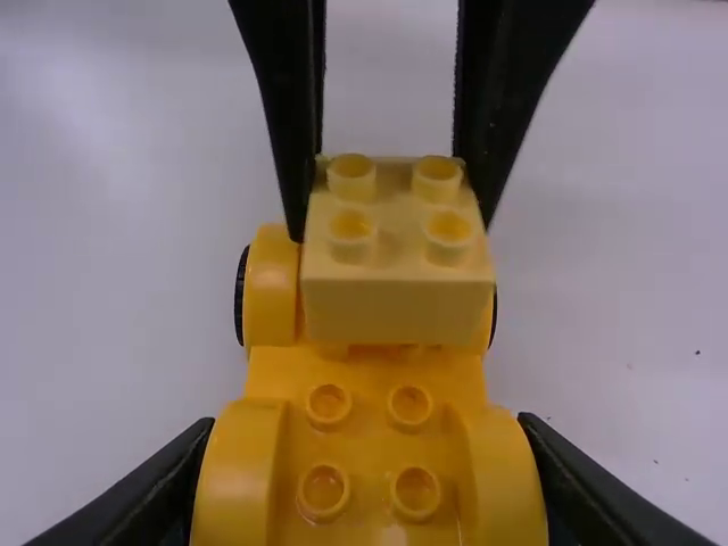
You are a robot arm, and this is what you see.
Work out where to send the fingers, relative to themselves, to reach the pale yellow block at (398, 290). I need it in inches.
right by 0.2 inches, up by 1.5 inches, back by 0.1 inches
